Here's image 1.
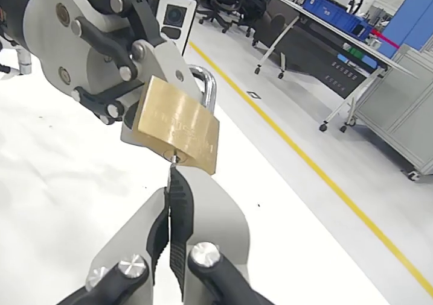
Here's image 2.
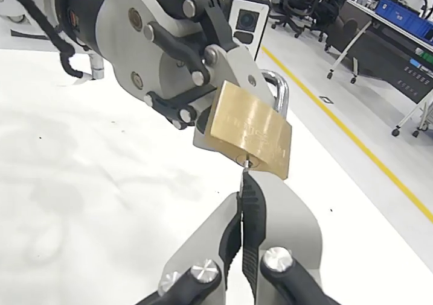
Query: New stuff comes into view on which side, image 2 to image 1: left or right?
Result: right
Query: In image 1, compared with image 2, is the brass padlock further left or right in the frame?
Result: left
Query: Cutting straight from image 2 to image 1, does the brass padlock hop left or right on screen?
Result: left
